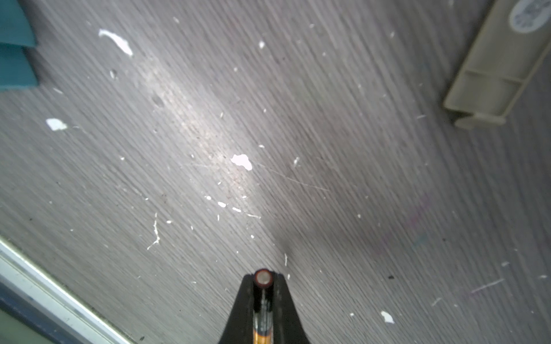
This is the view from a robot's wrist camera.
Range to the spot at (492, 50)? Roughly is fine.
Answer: about 7 centimetres
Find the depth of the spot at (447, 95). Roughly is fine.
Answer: about 8 centimetres
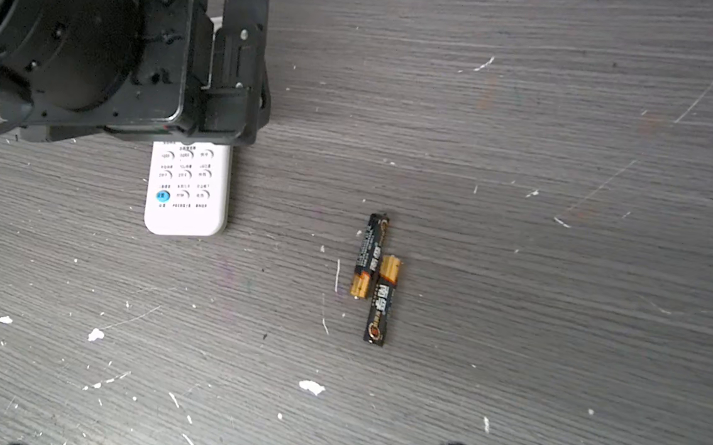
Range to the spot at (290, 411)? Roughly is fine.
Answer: about 22 centimetres
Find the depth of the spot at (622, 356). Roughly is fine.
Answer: about 23 centimetres
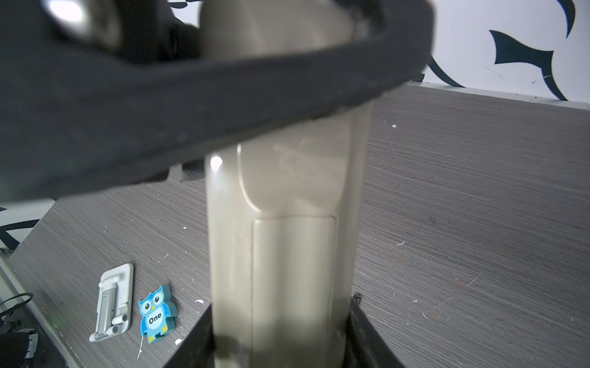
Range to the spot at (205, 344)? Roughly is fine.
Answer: about 7 centimetres
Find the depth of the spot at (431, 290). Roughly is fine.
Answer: about 28 centimetres
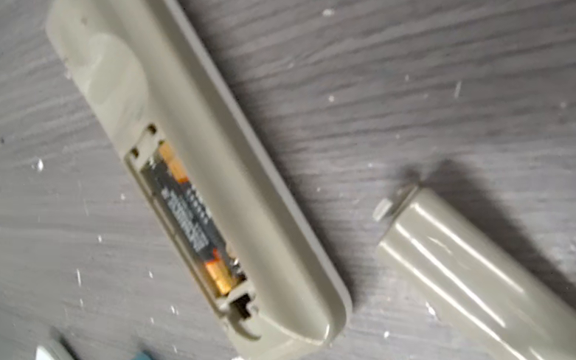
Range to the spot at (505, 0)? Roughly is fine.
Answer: about 10 centimetres
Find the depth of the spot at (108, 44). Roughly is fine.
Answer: about 15 centimetres
